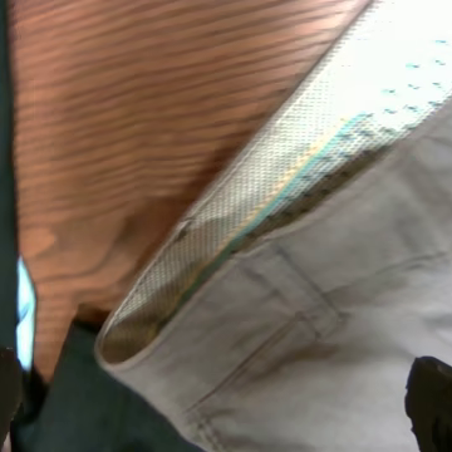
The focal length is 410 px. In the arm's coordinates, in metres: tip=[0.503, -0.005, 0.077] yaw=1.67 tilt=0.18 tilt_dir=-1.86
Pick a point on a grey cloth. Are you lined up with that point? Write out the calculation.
Grey cloth: at (447, 263)
Going straight down, the gripper lands at: (247, 235)
Offset right in the picture ≈ 0.080 m
Offset up in the picture ≈ -0.006 m
Picture right, in the arm's axes = (cos(yaw), sin(yaw)) = (cos(1.67), sin(1.67)) = (-0.099, 0.995)
Picture up, in the arm's axes = (-sin(yaw), cos(yaw)) = (-0.995, -0.099)
Move = offset right × picture right + offset up × picture up = 0.080 × (-0.099, 0.995) + (-0.006) × (-0.995, -0.099) = (-0.002, 0.080) m
Target = tip + move = (0.503, -0.005) + (-0.002, 0.080) = (0.501, 0.075) m
Length of the move = √((-0.002)² + 0.080²) = 0.080 m
Lined up (within 0.02 m)? 0.080 ≥ 0.02, so no
